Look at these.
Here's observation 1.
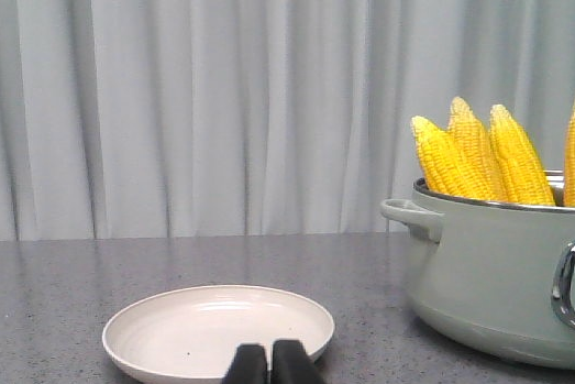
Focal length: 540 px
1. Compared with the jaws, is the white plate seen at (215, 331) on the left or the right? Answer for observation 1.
Left
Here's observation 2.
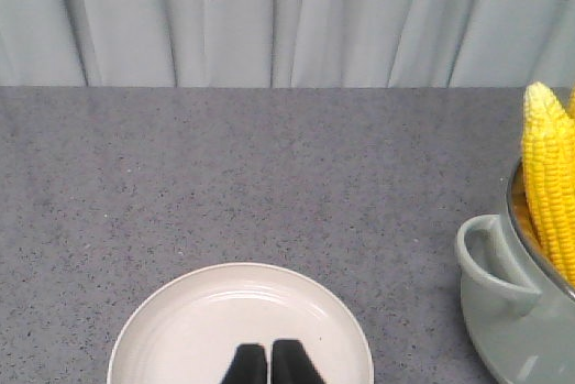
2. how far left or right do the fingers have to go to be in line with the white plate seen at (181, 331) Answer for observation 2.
2.6 in to the left
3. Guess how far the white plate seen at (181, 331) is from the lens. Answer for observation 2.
17.4 in
